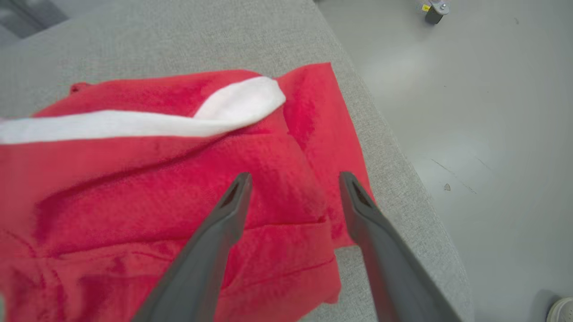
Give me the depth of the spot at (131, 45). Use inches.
Somewhere near 7 inches.

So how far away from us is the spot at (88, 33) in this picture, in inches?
Looks like 7 inches.

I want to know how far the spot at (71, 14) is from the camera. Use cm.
I'd say 17 centimeters.

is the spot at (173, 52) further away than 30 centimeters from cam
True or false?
false

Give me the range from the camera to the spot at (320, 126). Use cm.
Depth: 16 centimeters.

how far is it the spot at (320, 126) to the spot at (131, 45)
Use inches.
Roughly 6 inches in a straight line.

